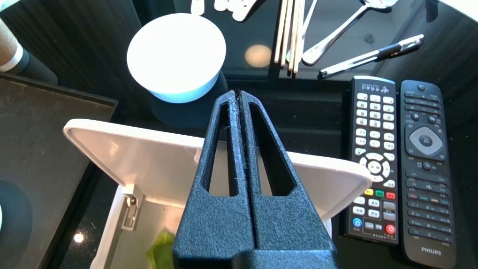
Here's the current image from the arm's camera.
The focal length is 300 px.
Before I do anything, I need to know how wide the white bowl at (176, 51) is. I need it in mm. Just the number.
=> 109
